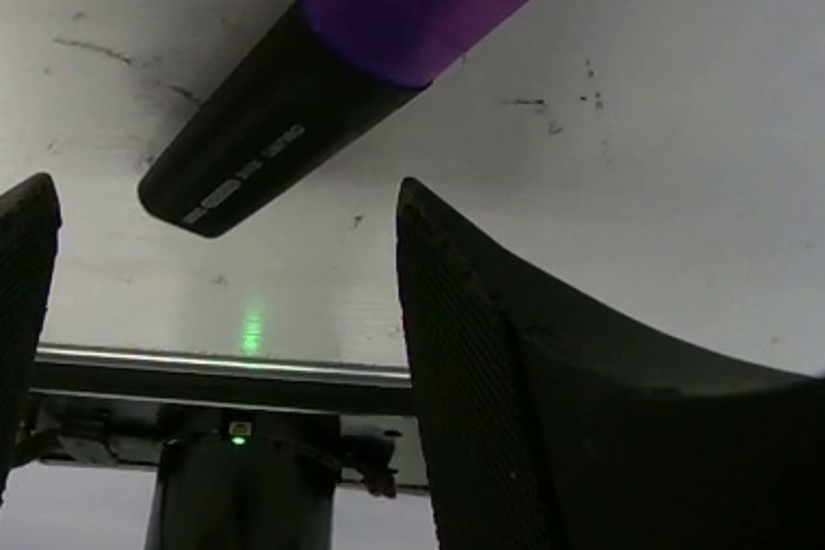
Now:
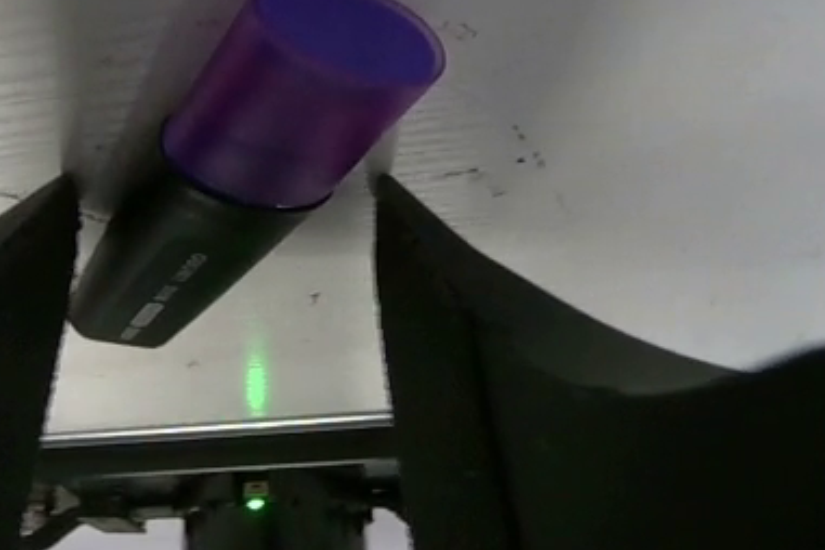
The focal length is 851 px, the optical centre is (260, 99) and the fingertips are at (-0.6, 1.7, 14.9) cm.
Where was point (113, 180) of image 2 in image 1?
[223, 58]
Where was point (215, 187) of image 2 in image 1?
[342, 49]
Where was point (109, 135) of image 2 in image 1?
[237, 9]
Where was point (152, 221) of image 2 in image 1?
[266, 87]
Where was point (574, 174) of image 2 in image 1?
[628, 127]
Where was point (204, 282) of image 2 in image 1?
[287, 164]
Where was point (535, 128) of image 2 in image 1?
[605, 69]
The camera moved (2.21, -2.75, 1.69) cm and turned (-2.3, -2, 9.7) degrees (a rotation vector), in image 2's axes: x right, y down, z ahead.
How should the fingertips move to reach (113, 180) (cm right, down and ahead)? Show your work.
In image 1: (223, 58)
Lens distortion: small
With the camera's turn undone = (223, 58) rotated by (2.3, 2, -9.7) degrees = (243, 28)
Disparity in y = 28 - 180 = -152 px
Pixels from centre = 28 - 99 = -71 px
Depth = (focal length · move down - pixels from centre · move ahead) / disparity = (851 · (-2.75) - (-71) · 1.69) / (-152) = (-2340.25 - (-119.99)) / (-152) = -2220.26 / (-152) = 14.6 cm
Right of the camera = (x - centre x) · depth / focal length = (113 - 260) · 14.6 / 851 = -2.5 cm
Down from the camera = (y - centre y) · depth / focal length = (180 - 99) · 14.6 / 851 = 1.4 cm
From the fingertips = (right, down, depth) - fingertips = (-2.5, 1.4, 14.6) - (-0.6, 1.7, 14.9) = (-1.9, -0.3, -0.3) cm
Would closing now pinch that exact spot? yes
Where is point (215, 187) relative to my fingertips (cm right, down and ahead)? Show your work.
In image 1: (342, 49)
Lens distortion: small
With the camera's turn undone = (342, 49) rotated by (2.3, 2, -9.7) degrees = (360, -1)
Disparity in y = -1 - 187 = -188 px
Pixels from centre = -1 - 99 = -100 px
Depth = (focal length · move down - pixels from centre · move ahead) / disparity = (851 · (-2.75) - (-100) · 1.69) / (-188) = (-2340.25 - (-169)) / (-188) = -2171.25 / (-188) = 11.5 cm
Right of the camera = (x - centre x) · depth / focal length = (215 - 260) · 11.5 / 851 = -0.6 cm
Down from the camera = (y - centre y) · depth / focal length = (187 - 99) · 11.5 / 851 = 1.2 cm
From the fingertips = (right, down, depth) - fingertips = (-0.6, 1.2, 11.5) - (-0.6, 1.7, 14.9) = (0.0, -0.5, -3.4) cm
Would closing now pinch that exact spot? no
